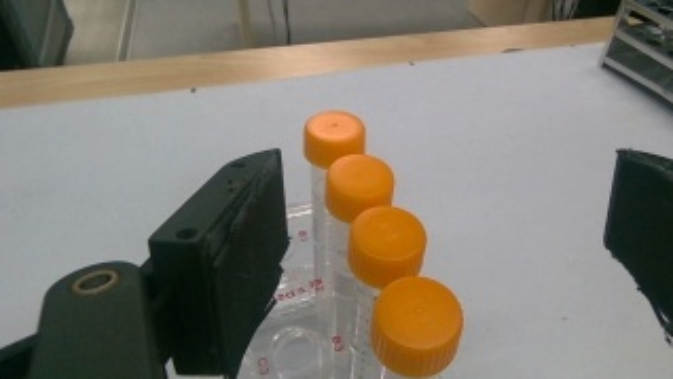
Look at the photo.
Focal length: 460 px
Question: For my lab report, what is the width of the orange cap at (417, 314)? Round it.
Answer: 2 centimeters

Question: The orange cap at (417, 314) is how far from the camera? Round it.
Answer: 10 centimeters

